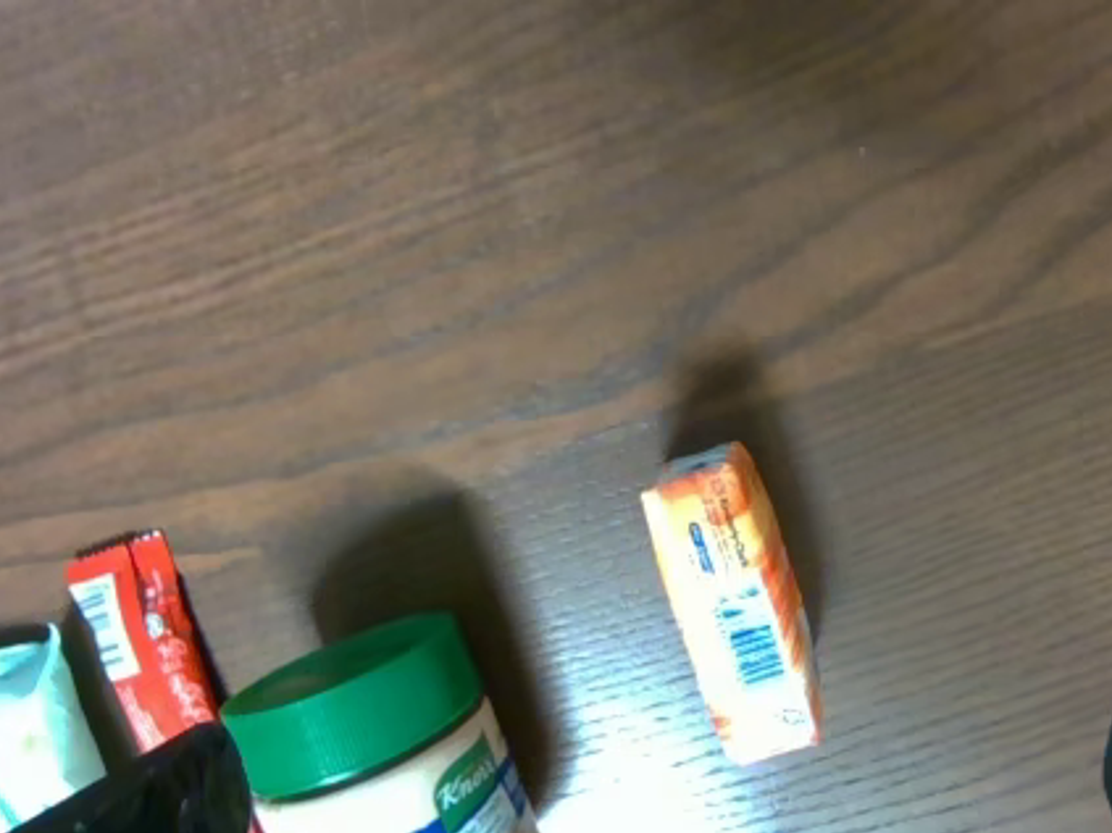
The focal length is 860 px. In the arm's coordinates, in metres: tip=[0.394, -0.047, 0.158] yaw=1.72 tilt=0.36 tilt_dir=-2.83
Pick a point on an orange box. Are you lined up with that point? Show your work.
Orange box: at (724, 561)
Going straight down, the gripper lands at: (685, 578)
Offset right in the picture ≈ 0.010 m
Offset up in the picture ≈ 0.005 m
Picture right, in the arm's axes = (cos(yaw), sin(yaw)) = (cos(1.72), sin(1.72)) = (-0.149, 0.989)
Picture up, in the arm's axes = (-sin(yaw), cos(yaw)) = (-0.989, -0.149)
Move = offset right × picture right + offset up × picture up = 0.010 × (-0.149, 0.989) + 0.005 × (-0.989, -0.149) = (-0.006, 0.009) m
New position = tip + move = (0.394, -0.047) + (-0.006, 0.009) = (0.388, -0.038) m
Length of the move = √((-0.006)² + 0.009²) = 0.011 m
Lined up (within 0.02 m)? 0.011 < 0.02, so yes
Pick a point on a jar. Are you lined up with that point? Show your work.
Jar: at (390, 802)
Going straight down, the gripper lands at: (685, 578)
Offset right in the picture ≈ -0.071 m
Offset up in the picture ≈ -0.056 m
Picture right, in the arm's axes = (cos(yaw), sin(yaw)) = (cos(1.72), sin(1.72)) = (-0.149, 0.989)
Picture up, in the arm's axes = (-sin(yaw), cos(yaw)) = (-0.989, -0.149)
Move = offset right × picture right + offset up × picture up = -0.071 × (-0.149, 0.989) + (-0.056) × (-0.989, -0.149) = (0.066, -0.062) m
New position = tip + move = (0.394, -0.047) + (0.066, -0.062) = (0.460, -0.109) m
Length of the move = √(0.066² + (-0.062)²) = 0.091 m
Lined up (within 0.02 m)? 0.091 ≥ 0.02, so no
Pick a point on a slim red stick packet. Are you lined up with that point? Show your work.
Slim red stick packet: at (122, 576)
Going straight down, the gripper lands at: (685, 578)
Offset right in the picture ≈ -0.180 m
Offset up in the picture ≈ -0.013 m
Picture right, in the arm's axes = (cos(yaw), sin(yaw)) = (cos(1.72), sin(1.72)) = (-0.149, 0.989)
Picture up, in the arm's axes = (-sin(yaw), cos(yaw)) = (-0.989, -0.149)
Move = offset right × picture right + offset up × picture up = -0.180 × (-0.149, 0.989) + (-0.013) × (-0.989, -0.149) = (0.040, -0.176) m
New position = tip + move = (0.394, -0.047) + (0.040, -0.176) = (0.434, -0.223) m
Length of the move = √(0.040² + (-0.176)²) = 0.180 m
Lined up (within 0.02 m)? 0.180 ≥ 0.02, so no
